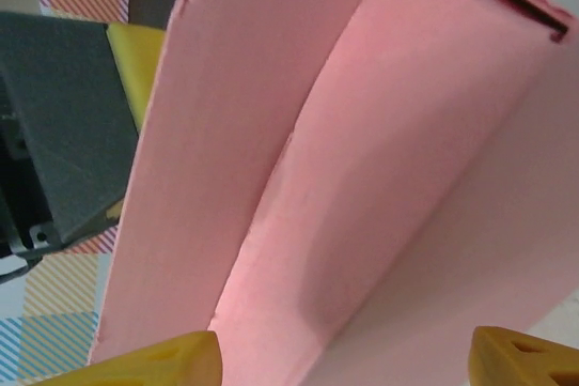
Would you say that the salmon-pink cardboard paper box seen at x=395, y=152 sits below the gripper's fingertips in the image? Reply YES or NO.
NO
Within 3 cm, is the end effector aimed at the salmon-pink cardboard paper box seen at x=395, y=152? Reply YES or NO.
NO
